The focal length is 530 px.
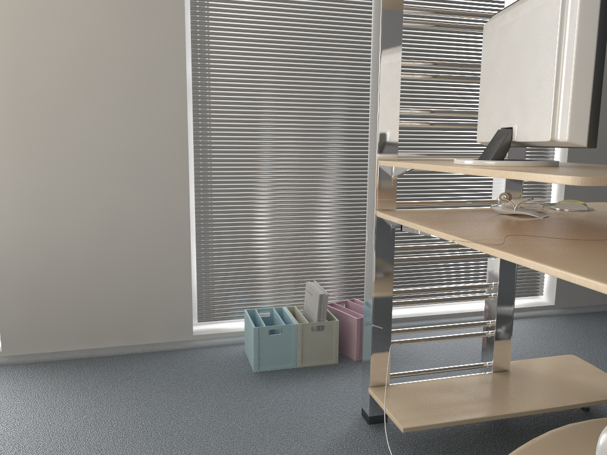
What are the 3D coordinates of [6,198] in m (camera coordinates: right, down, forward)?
(-1.22, -0.12, 2.15)

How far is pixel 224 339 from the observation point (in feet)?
8.12

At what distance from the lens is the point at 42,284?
7.35 feet

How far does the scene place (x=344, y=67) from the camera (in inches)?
98.8

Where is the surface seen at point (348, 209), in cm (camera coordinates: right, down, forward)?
(23, -9, 263)

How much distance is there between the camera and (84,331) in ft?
7.60

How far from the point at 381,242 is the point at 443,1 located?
5.04 feet

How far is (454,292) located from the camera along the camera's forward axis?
2.86 m

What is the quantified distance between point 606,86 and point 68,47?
2.68 meters

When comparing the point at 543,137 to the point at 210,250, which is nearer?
the point at 543,137

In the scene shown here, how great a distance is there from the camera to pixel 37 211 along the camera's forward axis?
219 cm

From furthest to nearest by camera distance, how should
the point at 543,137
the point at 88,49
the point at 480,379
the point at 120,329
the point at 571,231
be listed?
the point at 120,329 → the point at 88,49 → the point at 480,379 → the point at 571,231 → the point at 543,137

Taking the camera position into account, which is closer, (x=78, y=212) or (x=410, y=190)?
(x=78, y=212)

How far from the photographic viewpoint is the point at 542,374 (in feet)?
6.09

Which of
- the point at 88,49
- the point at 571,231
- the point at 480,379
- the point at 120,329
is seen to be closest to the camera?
the point at 571,231

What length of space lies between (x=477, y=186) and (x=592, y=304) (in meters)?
1.02

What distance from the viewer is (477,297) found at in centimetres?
184

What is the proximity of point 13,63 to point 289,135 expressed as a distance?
1.18 metres

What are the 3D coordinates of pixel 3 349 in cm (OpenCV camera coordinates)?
(-128, 52, 224)

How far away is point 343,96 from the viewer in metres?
2.53

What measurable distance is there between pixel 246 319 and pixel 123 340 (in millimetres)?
575

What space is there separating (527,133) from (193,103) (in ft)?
5.14
